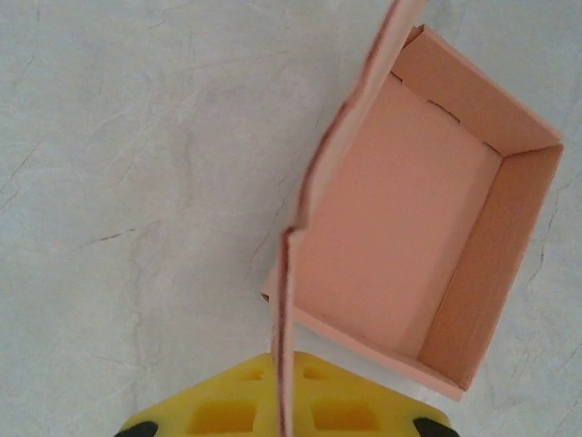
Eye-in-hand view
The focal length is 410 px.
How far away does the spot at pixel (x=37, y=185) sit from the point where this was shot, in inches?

Approx. 8.0 inches

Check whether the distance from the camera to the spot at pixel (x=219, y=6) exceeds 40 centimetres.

No

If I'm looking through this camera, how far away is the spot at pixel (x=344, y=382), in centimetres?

Approx. 7.4 centimetres

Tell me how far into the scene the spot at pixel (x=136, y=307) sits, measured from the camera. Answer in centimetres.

Approx. 20.6 centimetres

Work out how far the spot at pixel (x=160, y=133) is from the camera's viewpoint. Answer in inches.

Approx. 8.7 inches

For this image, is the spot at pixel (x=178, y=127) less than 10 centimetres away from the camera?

No

